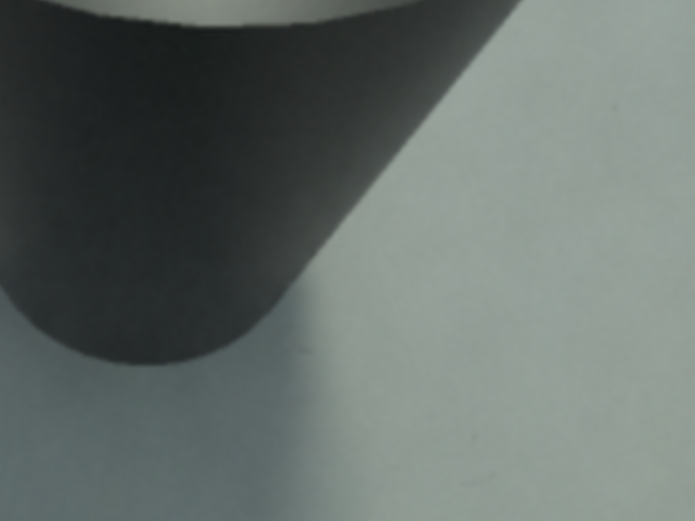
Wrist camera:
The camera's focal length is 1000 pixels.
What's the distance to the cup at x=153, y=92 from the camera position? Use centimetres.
About 8.1 cm

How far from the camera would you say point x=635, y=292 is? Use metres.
About 0.207 m

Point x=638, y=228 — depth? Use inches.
About 8.4 in

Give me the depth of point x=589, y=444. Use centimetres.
About 19.1 cm

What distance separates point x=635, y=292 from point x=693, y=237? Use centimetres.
About 1.9 cm

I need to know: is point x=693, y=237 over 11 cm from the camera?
Yes

